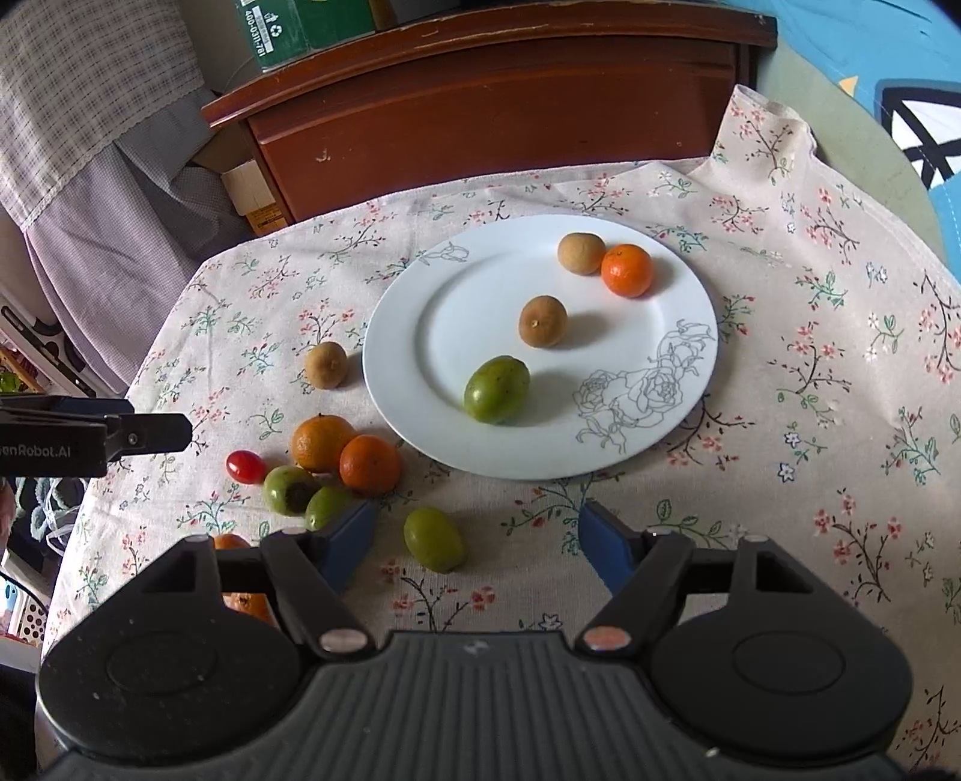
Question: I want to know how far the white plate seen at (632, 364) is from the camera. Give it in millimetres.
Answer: 228 millimetres or so.

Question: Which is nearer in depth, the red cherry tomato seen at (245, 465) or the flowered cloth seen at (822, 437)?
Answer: The flowered cloth, it seems.

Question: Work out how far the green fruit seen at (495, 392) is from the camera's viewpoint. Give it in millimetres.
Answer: Roughly 207 millimetres from the viewpoint.

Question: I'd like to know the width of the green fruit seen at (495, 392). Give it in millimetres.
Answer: Probably around 28 millimetres.

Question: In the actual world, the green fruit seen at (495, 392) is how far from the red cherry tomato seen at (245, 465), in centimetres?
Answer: It's about 14.9 centimetres.

